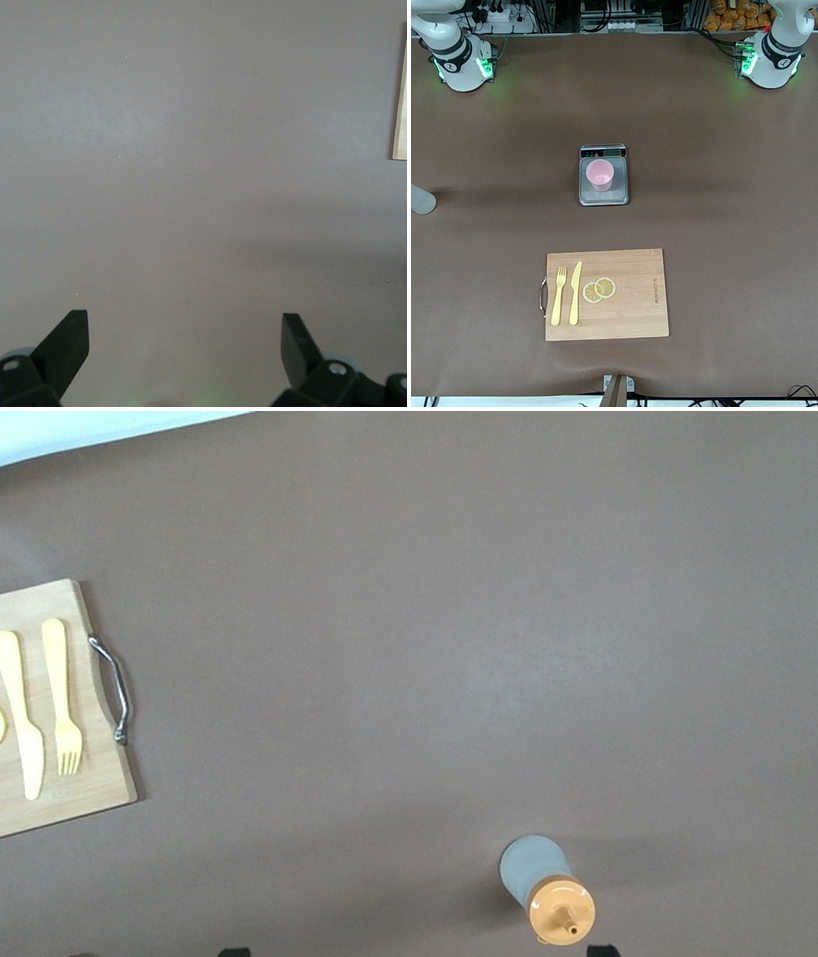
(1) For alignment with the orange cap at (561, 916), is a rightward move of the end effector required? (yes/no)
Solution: yes
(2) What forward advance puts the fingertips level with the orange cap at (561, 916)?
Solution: roughly 10.4 in
